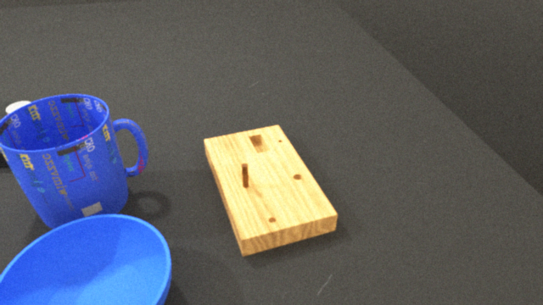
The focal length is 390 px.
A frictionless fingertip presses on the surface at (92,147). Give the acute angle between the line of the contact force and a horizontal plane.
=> 0°
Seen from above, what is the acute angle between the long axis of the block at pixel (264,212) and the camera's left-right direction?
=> 70°
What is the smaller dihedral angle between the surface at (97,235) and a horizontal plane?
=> 65°
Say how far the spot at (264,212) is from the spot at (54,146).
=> 9 in
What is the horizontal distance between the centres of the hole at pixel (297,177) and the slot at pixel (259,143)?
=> 3 in
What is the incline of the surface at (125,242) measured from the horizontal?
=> 52°
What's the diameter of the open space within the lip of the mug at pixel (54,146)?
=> 4 in
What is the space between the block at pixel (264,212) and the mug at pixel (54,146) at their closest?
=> 3 in
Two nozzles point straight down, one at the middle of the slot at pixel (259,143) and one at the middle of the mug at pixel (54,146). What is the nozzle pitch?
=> 8 in
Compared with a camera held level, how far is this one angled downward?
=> 38°
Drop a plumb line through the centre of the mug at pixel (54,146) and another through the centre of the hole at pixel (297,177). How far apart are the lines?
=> 9 in
